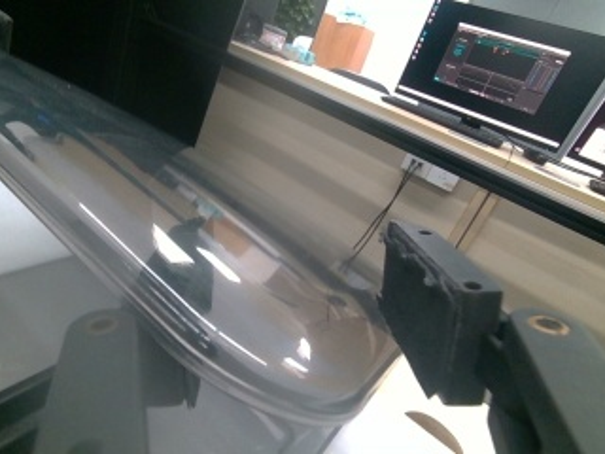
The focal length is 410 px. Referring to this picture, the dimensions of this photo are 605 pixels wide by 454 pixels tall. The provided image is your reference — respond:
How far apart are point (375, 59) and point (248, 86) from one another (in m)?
2.791

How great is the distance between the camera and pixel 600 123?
1.368 metres

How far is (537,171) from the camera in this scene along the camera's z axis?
1214mm

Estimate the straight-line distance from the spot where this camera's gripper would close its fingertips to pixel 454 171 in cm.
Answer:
90.8

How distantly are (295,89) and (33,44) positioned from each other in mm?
852

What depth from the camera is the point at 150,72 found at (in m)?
1.315

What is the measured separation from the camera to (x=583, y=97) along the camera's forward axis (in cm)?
137.6

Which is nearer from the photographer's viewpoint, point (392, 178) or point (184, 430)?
point (184, 430)

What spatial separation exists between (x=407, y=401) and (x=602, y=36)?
1482 mm

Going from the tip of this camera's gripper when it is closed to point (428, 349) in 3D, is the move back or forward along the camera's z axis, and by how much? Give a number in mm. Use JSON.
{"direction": "back", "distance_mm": 32}

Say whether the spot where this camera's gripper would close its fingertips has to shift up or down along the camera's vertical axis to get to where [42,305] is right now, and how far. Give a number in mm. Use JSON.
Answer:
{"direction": "down", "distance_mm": 44}

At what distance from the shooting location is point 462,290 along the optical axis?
7.3 centimetres

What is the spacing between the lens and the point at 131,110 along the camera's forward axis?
1.396m

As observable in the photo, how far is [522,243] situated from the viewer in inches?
49.71

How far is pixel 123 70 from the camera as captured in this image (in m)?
1.325

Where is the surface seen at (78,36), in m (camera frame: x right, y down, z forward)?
(-0.737, -0.626, 1.278)

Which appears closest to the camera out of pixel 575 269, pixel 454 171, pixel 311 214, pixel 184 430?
pixel 184 430

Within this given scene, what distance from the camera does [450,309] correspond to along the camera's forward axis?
7.5cm

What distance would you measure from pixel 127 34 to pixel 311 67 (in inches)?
29.99

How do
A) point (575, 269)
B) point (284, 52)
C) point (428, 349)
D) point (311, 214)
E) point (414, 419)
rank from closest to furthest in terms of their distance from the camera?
point (428, 349), point (414, 419), point (575, 269), point (311, 214), point (284, 52)

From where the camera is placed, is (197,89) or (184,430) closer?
(184,430)

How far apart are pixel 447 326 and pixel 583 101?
63.52 inches

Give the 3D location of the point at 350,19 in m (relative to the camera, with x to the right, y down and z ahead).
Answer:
(0.456, -2.001, 4.008)

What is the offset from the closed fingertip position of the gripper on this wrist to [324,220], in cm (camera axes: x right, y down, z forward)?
(7.8, -3.1, 141.1)

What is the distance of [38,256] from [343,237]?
1.260m

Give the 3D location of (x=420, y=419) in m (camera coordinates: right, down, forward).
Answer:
(0.089, 0.147, 0.322)

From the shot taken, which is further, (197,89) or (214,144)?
(214,144)
